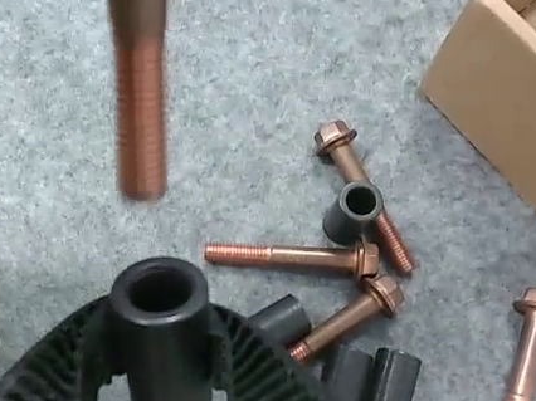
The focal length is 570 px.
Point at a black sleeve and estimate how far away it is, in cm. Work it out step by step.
Position in the image: (162, 346)
Edge pixels: (111, 345), (211, 343)
Size in the image = √((211 - 111)² + (345 - 343)²) = 100 px
Physical size ≈ 2.2 cm
Distance = focal length × physical size / size in the image = 570 × 2.2 / 100 = 12.5 cm
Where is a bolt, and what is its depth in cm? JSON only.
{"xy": [141, 88], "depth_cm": 10.7}
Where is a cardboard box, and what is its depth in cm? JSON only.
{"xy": [535, 115], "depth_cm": 22.0}
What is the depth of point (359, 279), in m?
0.24
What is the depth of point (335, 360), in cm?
22.8
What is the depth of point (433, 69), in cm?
25.4
